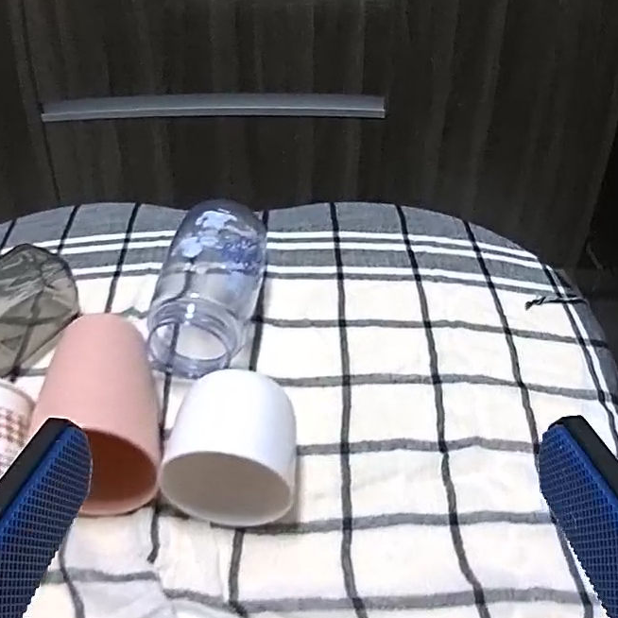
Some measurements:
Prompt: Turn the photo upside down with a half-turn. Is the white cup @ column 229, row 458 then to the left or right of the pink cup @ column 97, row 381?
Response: left

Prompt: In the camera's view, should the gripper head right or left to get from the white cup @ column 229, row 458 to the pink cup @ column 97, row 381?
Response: left

